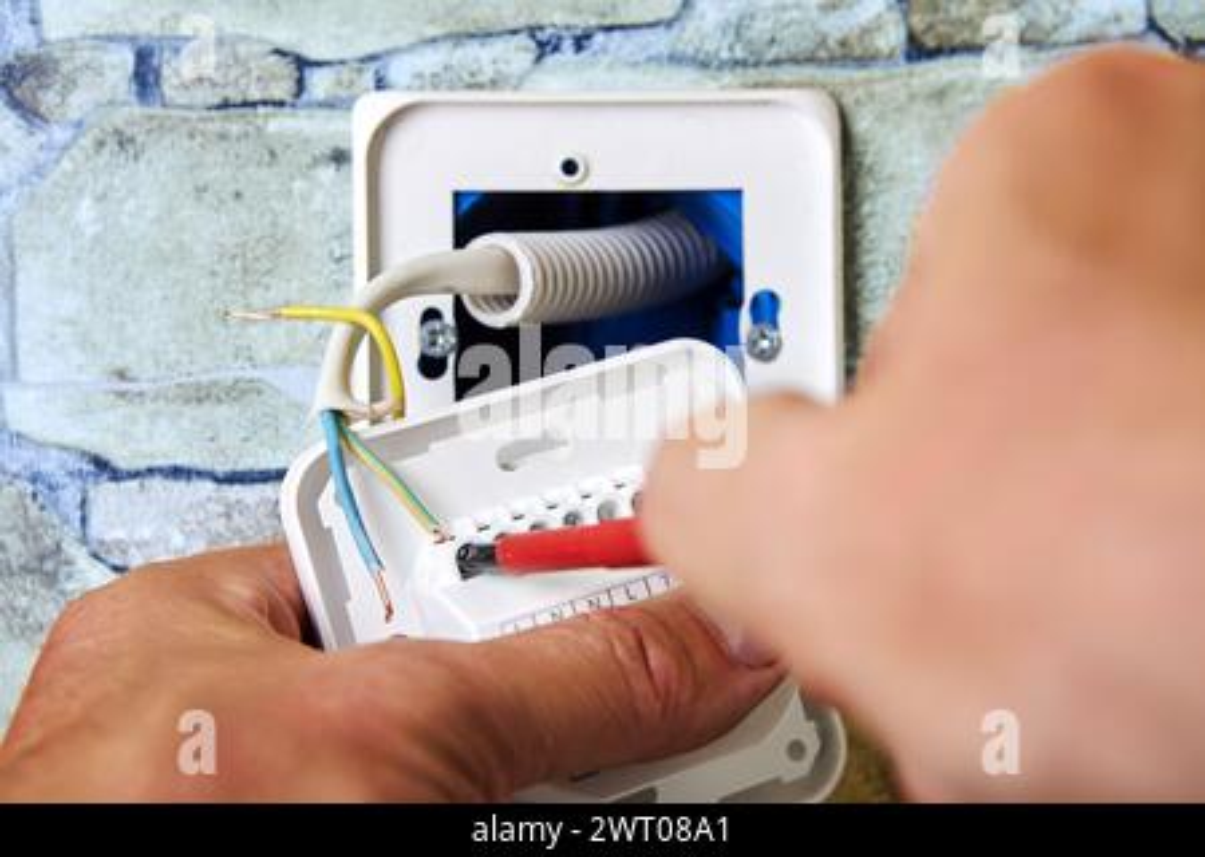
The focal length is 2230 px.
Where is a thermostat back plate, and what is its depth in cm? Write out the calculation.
Location: (617, 159)
Opposite edges: (354, 159), (836, 218)
Size in the image = √((836 - 354)² + (218 - 159)²) = 486 px
True size ≈ 9.1 cm
Depth = focal length × true size / size in the image = 2230 × 9.1 / 486 = 41.8 cm
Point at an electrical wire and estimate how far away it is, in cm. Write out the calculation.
Location: (352, 504)
Opposite edges: (325, 411), (389, 619)
Size in the image = √((389 - 325)² + (619 - 411)²) = 218 px
True size ≈ 3.8 cm
Depth = focal length × true size / size in the image = 2230 × 3.8 / 218 = 38.9 cm
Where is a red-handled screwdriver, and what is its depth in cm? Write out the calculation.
Location: (558, 550)
Opposite edges: (456, 561), (641, 542)
Size in the image = √((641 - 456)² + (561 - 542)²) = 186 px
True size ≈ 3.1 cm
Depth = focal length × true size / size in the image = 2230 × 3.1 / 186 = 37.2 cm
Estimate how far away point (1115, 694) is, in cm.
24.4
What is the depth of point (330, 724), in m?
0.32
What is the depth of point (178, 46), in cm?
42.4
